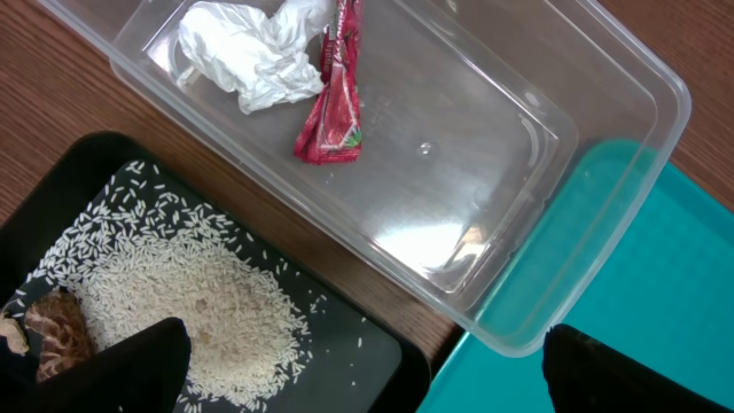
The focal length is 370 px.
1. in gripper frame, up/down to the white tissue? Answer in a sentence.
Relative to where the jaws point in the wrist view, the white tissue is 61 mm up.
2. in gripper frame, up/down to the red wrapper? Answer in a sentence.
Relative to where the jaws point in the wrist view, the red wrapper is 2 mm up.
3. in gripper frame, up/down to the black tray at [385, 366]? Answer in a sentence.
Relative to where the jaws point in the wrist view, the black tray is 157 mm down.
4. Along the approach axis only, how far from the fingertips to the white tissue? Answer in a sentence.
Along the gripper's pointing direction, the white tissue lies ahead of the fingertips by 170 mm.
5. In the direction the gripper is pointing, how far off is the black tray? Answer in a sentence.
In the gripper's forward direction, the gap from the tips to the black tray measures 128 mm.
